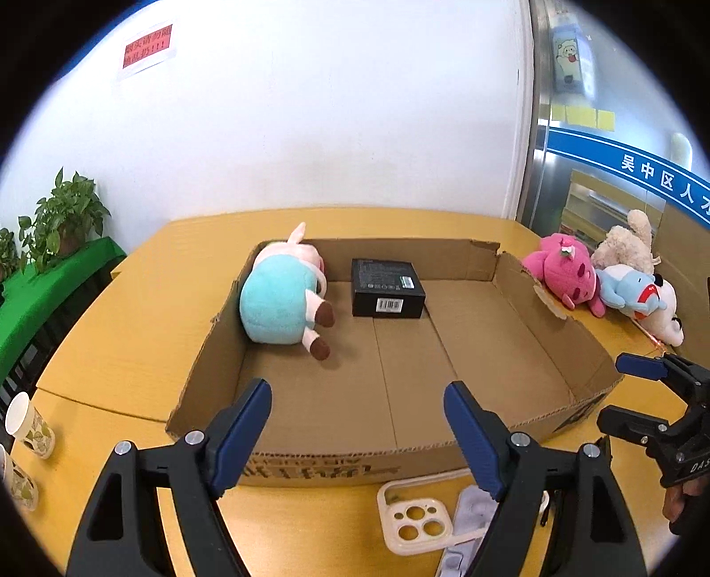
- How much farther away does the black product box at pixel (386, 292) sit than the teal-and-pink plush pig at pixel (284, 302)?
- 3.3 inches
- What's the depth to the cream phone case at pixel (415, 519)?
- 6.2 inches
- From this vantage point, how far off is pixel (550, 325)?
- 12.8 inches
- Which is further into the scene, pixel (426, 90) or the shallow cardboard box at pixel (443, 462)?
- Pixel (426, 90)
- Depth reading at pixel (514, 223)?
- 35.7 inches
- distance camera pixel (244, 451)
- 3.1 inches
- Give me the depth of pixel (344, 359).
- 12.5 inches
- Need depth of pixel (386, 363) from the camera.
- 12.4 inches
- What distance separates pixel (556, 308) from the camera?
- 12.1 inches
